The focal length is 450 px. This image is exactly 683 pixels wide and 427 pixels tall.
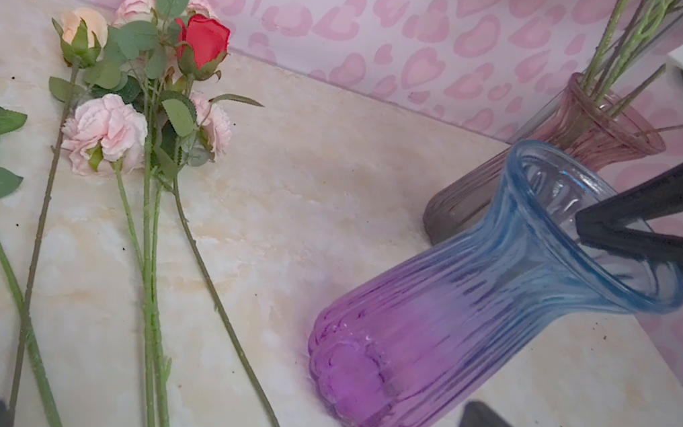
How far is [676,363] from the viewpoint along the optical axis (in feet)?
2.583

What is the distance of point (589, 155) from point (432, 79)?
0.358 m

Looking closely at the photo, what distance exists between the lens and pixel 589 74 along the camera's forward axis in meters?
0.507

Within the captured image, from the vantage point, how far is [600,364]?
64.0 cm

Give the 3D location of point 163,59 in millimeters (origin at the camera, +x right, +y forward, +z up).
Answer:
(-182, 422, 147)

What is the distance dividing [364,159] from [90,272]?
0.392 metres

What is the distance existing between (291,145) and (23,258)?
327 mm

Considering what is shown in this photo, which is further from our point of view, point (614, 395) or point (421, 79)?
point (421, 79)

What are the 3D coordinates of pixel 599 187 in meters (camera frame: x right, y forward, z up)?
(0.146, 0.315, 0.017)

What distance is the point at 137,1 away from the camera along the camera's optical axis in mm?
436

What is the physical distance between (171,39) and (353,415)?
348mm

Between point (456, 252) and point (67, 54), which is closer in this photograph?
point (456, 252)

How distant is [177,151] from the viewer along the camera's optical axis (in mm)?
393

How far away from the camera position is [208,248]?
389 millimetres

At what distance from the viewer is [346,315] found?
351 mm

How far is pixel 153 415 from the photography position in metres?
0.285

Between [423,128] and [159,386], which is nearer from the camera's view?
[159,386]

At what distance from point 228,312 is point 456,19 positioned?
22.21 inches

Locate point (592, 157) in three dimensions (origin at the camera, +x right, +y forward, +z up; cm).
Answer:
(22.2, 48.8, 5.3)

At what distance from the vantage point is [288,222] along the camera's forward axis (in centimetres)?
46.8

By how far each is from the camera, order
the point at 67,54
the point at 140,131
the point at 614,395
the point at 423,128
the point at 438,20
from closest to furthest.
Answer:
the point at 140,131 → the point at 67,54 → the point at 614,395 → the point at 438,20 → the point at 423,128

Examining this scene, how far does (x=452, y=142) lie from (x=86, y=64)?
58.4 cm

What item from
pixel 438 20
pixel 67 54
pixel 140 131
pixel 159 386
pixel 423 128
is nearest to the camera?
pixel 159 386
